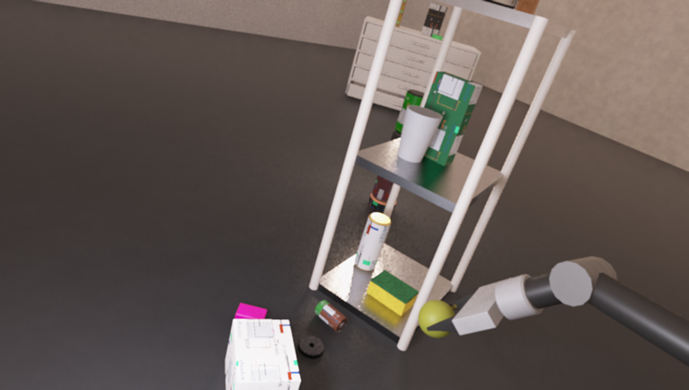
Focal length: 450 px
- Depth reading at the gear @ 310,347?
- The camera sees the gear @ 310,347 at a depth of 826 mm.
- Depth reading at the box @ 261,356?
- The camera sees the box @ 261,356 at a depth of 670 mm.
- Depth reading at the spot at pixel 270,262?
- The camera sees the spot at pixel 270,262 at a depth of 1034 mm.
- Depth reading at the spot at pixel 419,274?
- The camera sees the spot at pixel 419,274 at a depth of 1121 mm.
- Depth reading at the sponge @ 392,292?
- The camera sees the sponge @ 392,292 at a depth of 960 mm.
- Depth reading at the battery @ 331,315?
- The camera sees the battery @ 331,315 at a depth of 887 mm.
